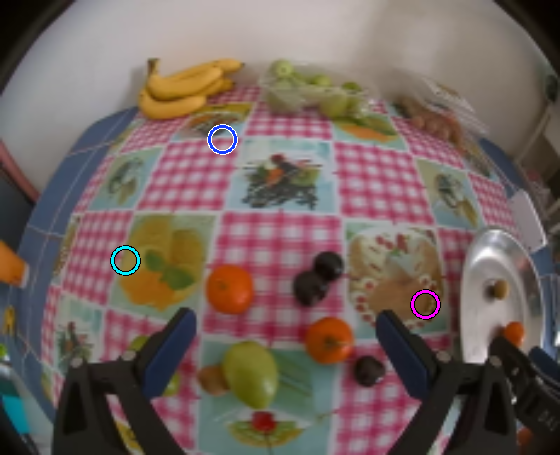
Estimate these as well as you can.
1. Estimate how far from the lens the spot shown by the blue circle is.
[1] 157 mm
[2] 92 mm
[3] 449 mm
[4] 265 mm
4
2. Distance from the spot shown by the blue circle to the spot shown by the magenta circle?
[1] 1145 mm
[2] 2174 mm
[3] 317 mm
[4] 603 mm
3
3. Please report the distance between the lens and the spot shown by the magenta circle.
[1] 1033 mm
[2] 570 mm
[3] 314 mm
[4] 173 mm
4
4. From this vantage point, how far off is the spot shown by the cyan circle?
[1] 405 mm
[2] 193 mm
2
